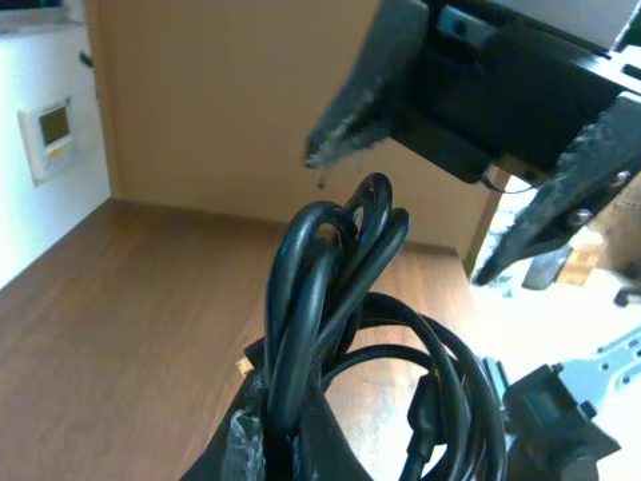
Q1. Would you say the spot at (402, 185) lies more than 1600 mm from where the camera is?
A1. no

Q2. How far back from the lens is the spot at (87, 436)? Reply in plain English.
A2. I'd estimate 487 mm.

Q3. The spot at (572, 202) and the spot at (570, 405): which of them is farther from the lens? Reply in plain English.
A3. That's the spot at (570, 405).

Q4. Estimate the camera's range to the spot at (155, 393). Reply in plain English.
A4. Maybe 551 mm.

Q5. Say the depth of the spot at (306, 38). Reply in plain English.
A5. I'd estimate 810 mm.

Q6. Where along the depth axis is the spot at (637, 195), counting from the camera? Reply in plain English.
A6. Maybe 2628 mm.

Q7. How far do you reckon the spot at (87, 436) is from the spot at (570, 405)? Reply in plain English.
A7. Around 514 mm.

